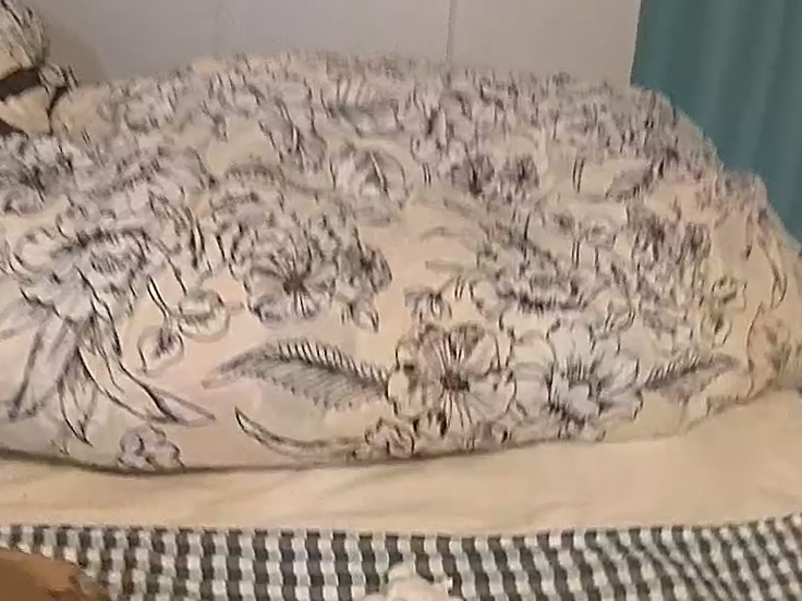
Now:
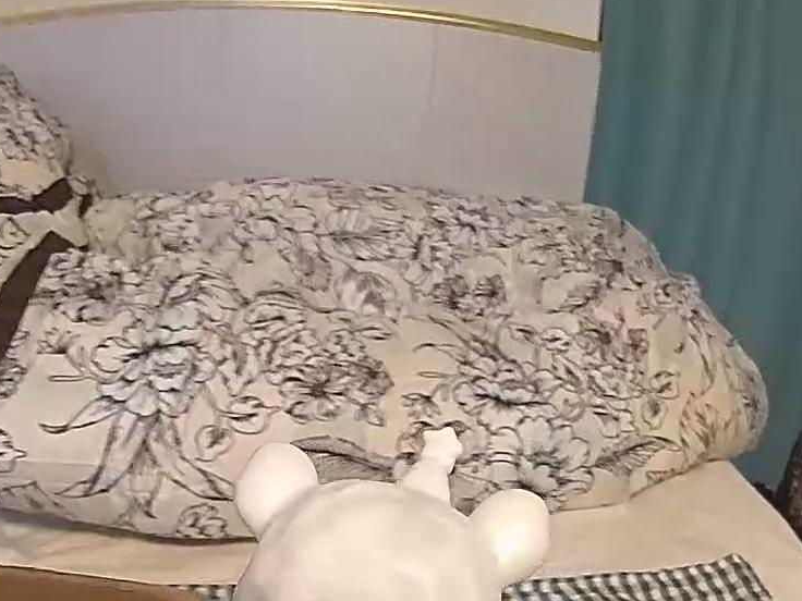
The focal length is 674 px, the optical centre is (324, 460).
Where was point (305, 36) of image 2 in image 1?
out of view
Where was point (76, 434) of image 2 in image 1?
out of view
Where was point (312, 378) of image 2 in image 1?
[286, 269]
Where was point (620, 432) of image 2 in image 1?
[677, 347]
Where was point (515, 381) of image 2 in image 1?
[549, 278]
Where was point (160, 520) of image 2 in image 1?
[98, 448]
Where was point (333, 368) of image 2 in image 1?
[315, 257]
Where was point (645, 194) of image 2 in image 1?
[699, 98]
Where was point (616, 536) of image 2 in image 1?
[668, 477]
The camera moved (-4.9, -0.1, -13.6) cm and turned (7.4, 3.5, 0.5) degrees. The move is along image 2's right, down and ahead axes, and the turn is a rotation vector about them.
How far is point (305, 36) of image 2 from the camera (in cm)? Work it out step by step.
Match in image 1: out of view, so can't triangulate
Depth by eye ≈ 107.2 cm
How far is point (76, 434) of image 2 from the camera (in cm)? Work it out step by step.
Match in image 1: out of view, so can't triangulate
Depth by eye ≈ 58.4 cm
